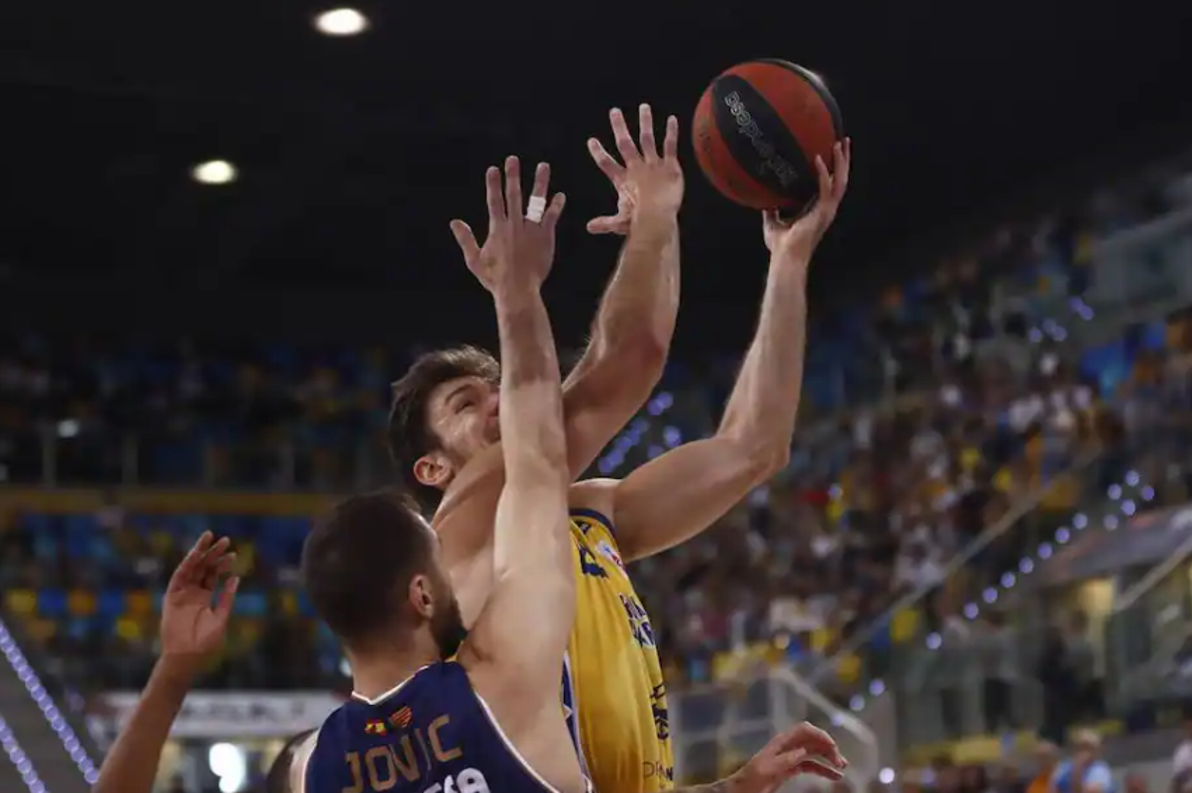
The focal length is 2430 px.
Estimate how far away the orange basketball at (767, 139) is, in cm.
426.6
